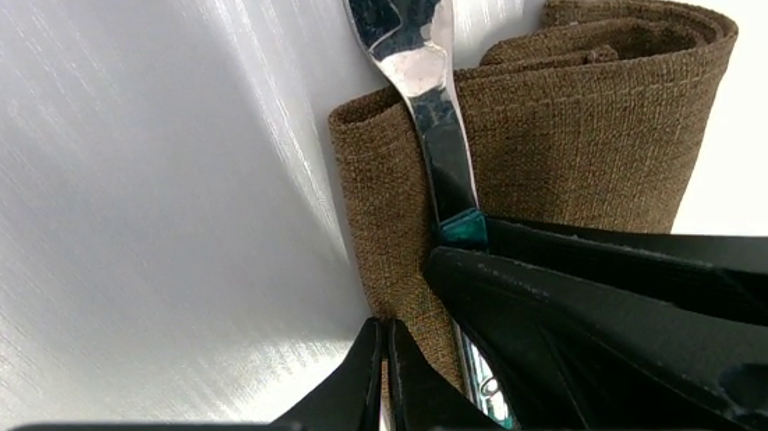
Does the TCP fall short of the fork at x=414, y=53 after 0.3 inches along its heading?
Yes.

